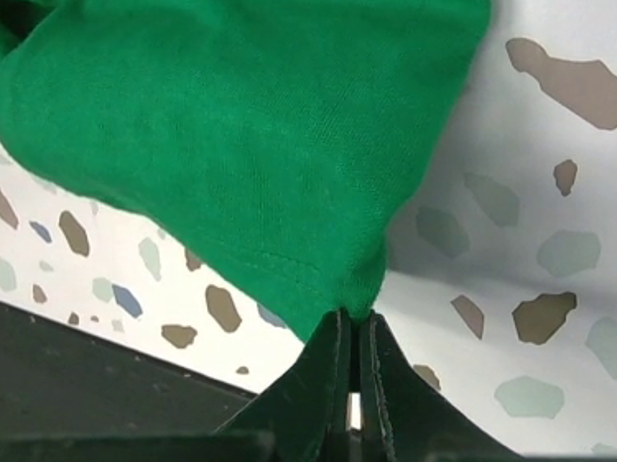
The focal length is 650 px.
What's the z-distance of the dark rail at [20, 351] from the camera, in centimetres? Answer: Relative to the camera, the dark rail at [20, 351] sits at a depth of 31.8 centimetres.
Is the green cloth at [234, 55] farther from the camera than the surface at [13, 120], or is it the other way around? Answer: As for the green cloth at [234, 55] and the surface at [13, 120], the farther away is the surface at [13, 120].
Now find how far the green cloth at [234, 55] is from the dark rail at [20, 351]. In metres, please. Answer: Measured point to point, the dark rail at [20, 351] and the green cloth at [234, 55] are 0.232 metres apart.
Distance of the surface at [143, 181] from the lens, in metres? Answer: The estimated depth of the surface at [143, 181] from the camera is 0.163 metres.
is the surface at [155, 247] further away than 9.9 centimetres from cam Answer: Yes
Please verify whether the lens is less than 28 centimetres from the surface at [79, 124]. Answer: Yes
